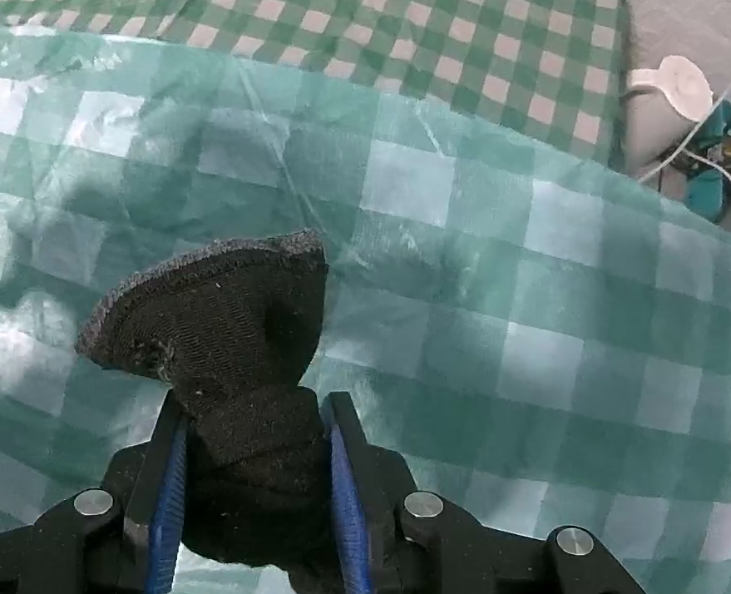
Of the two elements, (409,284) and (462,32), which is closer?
(409,284)

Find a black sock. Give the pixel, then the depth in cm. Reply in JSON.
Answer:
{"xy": [227, 314], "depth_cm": 10.0}

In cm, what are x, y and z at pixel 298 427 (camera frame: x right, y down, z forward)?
(-1.3, 2.5, 9.7)

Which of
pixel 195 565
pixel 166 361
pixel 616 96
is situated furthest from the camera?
pixel 616 96

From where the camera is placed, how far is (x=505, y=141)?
0.684ft

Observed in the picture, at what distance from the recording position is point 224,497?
0.094 metres

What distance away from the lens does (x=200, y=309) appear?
9.9cm

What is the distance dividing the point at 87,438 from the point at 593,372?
0.712 feet

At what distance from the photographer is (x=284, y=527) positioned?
9.6 centimetres

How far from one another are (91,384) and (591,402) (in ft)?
0.697

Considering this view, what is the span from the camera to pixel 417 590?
0.221ft

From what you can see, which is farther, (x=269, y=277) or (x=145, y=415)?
(x=145, y=415)

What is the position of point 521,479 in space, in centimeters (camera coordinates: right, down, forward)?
(6.7, 7.4, 19.7)

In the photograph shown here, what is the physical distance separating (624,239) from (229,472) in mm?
191

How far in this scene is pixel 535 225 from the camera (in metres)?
0.206

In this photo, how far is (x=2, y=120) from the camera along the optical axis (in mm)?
200

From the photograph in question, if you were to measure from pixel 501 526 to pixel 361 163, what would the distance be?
16.1 centimetres

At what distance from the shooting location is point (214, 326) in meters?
0.099
